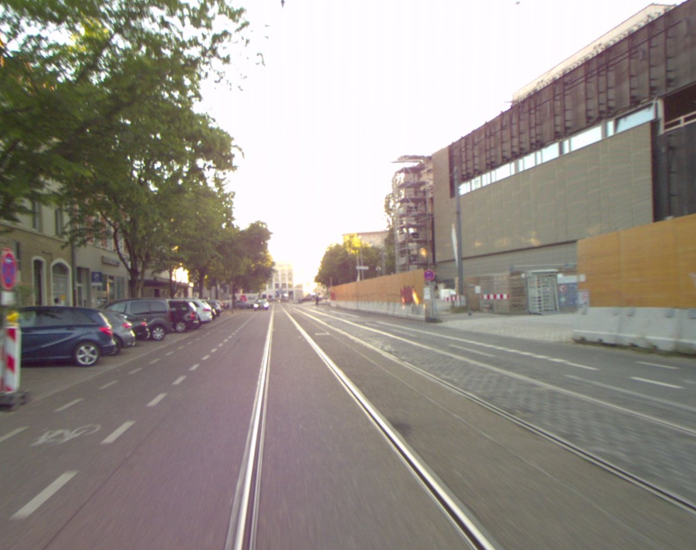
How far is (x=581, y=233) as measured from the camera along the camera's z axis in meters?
45.2

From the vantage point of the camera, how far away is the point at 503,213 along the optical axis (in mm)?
55351

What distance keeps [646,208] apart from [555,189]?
9.35m

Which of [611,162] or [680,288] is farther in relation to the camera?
[611,162]

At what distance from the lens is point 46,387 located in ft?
31.8

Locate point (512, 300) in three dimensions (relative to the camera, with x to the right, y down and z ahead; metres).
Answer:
(9.09, 1.56, 31.46)

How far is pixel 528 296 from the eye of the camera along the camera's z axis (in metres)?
30.3

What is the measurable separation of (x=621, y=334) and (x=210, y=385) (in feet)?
35.5

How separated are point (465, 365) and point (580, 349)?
5.07 meters

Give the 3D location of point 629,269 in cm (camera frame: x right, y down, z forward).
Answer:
(698, -6, 1441)

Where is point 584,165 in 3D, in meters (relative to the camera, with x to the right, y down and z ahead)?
(18.23, -8.48, 44.90)

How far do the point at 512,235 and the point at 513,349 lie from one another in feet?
134

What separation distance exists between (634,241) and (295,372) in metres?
9.26

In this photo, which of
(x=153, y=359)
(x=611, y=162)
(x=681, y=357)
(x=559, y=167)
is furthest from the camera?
(x=559, y=167)

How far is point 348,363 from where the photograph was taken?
39.9ft

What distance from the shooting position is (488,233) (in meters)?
57.9

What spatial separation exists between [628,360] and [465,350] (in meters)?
3.70

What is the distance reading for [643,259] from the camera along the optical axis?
13.8m

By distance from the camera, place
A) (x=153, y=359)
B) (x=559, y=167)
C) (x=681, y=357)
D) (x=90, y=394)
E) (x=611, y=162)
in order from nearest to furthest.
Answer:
(x=90, y=394), (x=681, y=357), (x=153, y=359), (x=611, y=162), (x=559, y=167)

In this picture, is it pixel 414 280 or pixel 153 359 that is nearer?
pixel 153 359

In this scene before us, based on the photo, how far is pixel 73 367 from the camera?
12.5 meters

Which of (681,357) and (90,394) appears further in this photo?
(681,357)

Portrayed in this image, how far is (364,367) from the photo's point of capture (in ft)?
38.2
